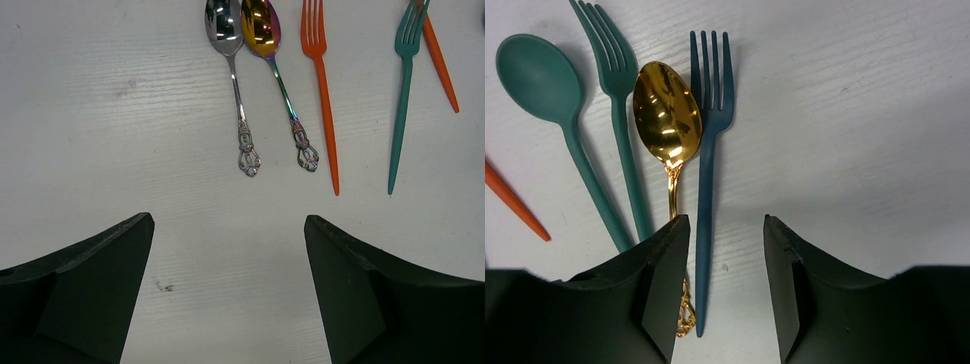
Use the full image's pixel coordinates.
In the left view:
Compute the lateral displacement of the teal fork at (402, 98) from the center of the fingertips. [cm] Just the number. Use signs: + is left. -15.8
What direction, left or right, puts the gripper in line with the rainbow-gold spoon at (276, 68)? right
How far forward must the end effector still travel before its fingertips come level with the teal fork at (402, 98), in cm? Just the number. 15.9
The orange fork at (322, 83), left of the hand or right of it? right
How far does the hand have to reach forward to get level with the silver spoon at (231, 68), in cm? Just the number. 16.9
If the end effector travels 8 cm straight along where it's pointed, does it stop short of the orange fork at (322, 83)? Yes
